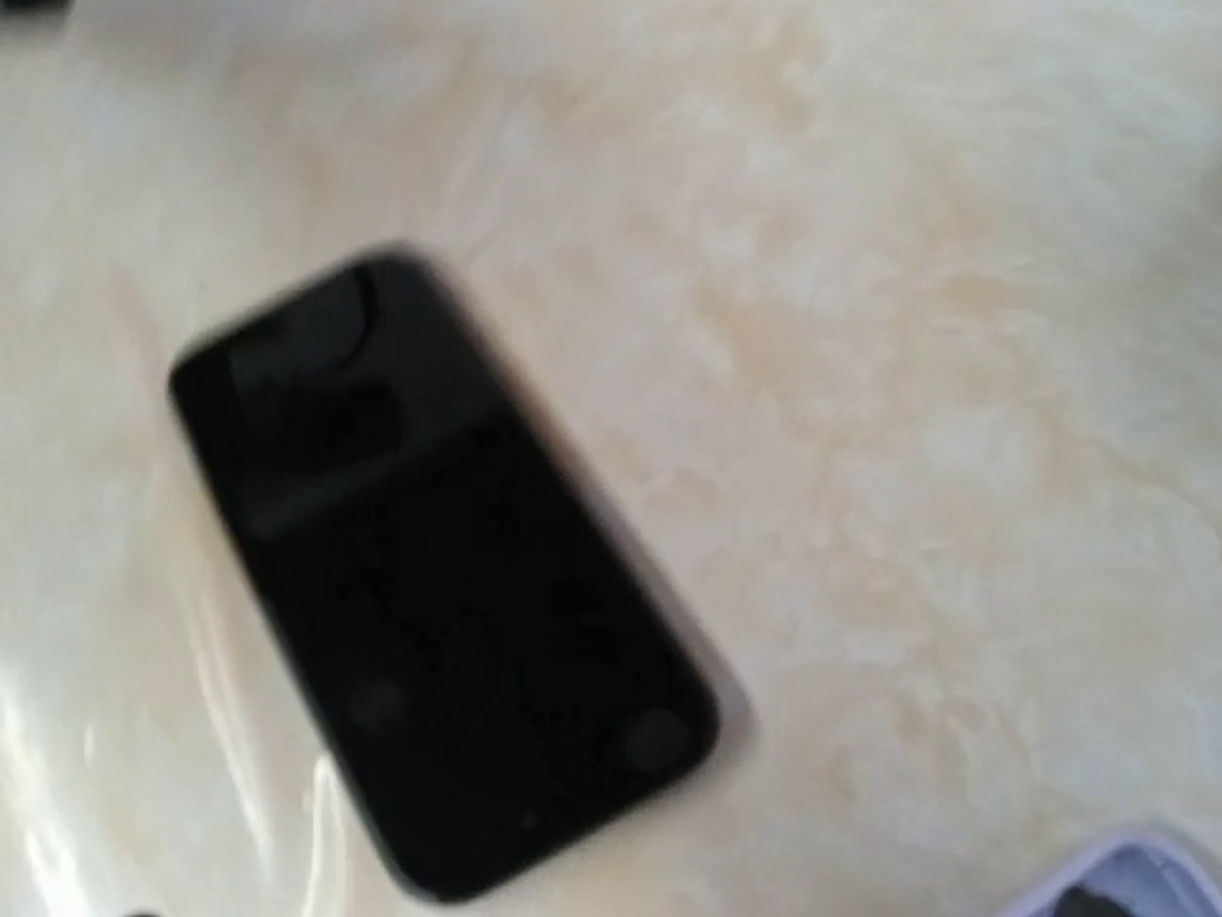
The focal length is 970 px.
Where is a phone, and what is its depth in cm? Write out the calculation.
Pixel: (503, 688)
Edges: (283, 651), (578, 487)
Size in the image = sqrt((578 - 283)^2 + (651 - 487)^2) = 338 px
Real size ≈ 7.2 cm
Depth = focal length * real size / size in the image = 970 * 7.2 / 338 = 20.7 cm
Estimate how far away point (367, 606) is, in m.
0.199
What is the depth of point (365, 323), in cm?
23.2
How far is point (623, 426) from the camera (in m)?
0.220
